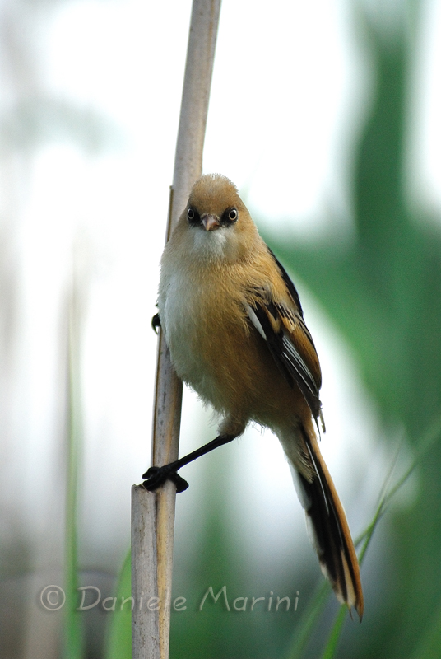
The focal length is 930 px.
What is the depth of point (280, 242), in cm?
25.5
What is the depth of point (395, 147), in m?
0.252
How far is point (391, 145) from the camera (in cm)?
25.3
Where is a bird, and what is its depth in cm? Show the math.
Location: (248, 358)
Endpoints: (192, 187), (360, 619)
Span in pixels = √((360 - 192)² + (619 - 187)²) = 464 px
True span ≈ 13.5 cm
Distance = focal length · true span / span in pixels = 930 · 13.5 / 464 = 27.1 cm
